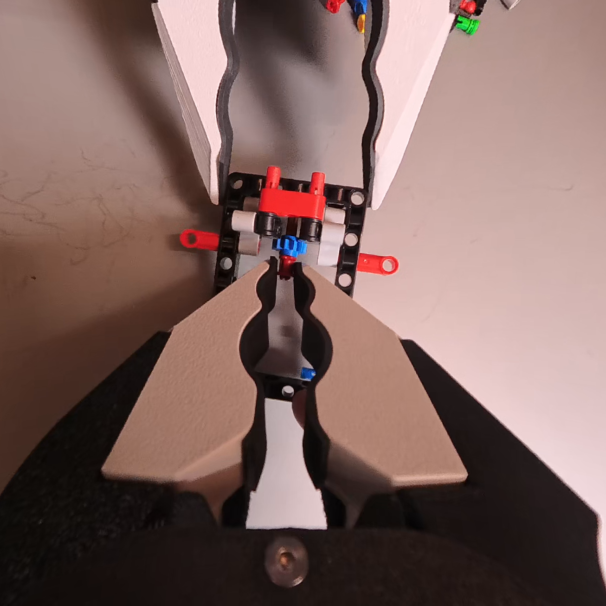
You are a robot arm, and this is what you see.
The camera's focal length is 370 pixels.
camera-to-pixel (210, 271) distance ... 16.6 cm.
distance camera to pixel (354, 216) ... 14.9 cm.
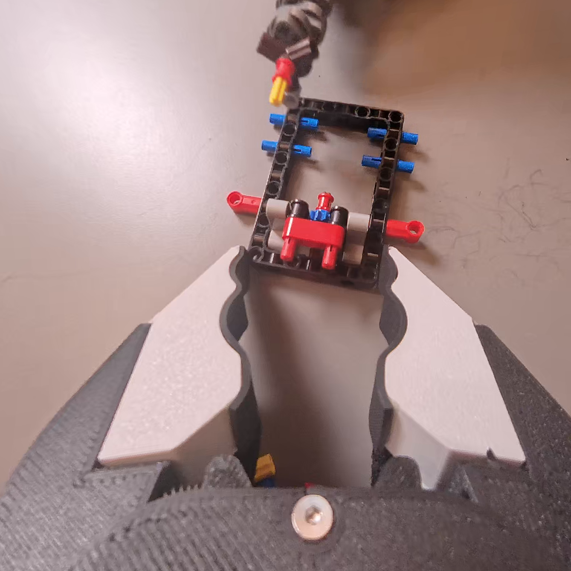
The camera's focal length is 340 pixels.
camera-to-pixel (126, 447) distance ... 6.6 cm.
distance camera to pixel (122, 389) ... 7.7 cm.
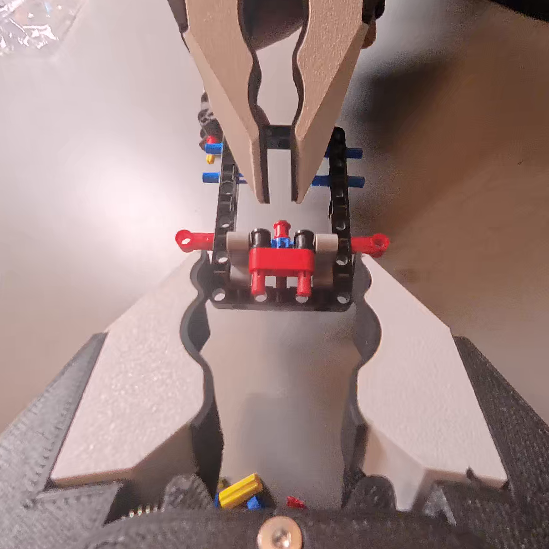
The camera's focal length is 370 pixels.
camera-to-pixel (198, 272) distance ... 11.9 cm.
distance camera to pixel (87, 167) ... 26.8 cm.
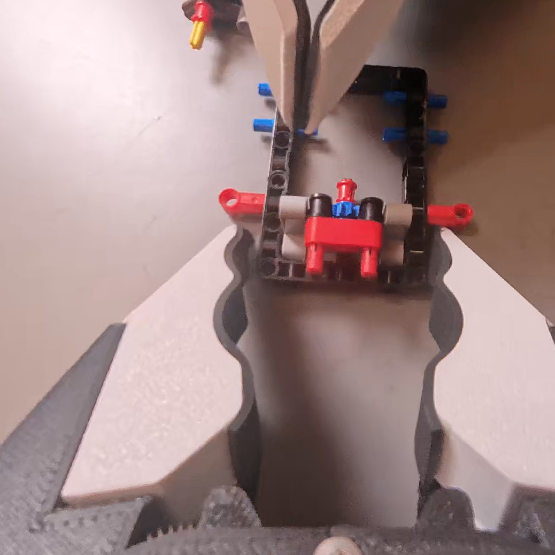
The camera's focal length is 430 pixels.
camera-to-pixel (410, 84) distance ... 15.8 cm.
distance camera to pixel (521, 2) ... 16.9 cm.
